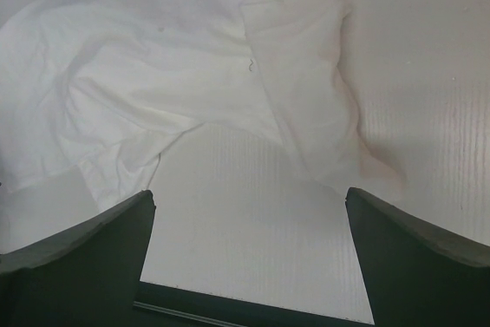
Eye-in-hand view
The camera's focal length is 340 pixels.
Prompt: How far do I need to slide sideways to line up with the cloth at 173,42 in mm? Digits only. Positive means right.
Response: -74

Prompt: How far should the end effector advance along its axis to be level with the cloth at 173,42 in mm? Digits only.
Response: 207

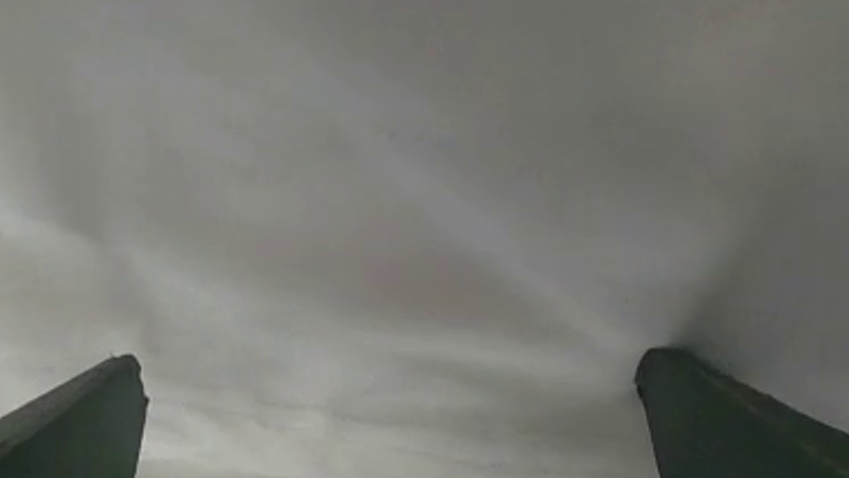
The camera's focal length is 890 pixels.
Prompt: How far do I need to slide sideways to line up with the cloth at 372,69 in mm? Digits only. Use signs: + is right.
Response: -3

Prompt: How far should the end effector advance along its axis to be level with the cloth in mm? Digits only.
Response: 15

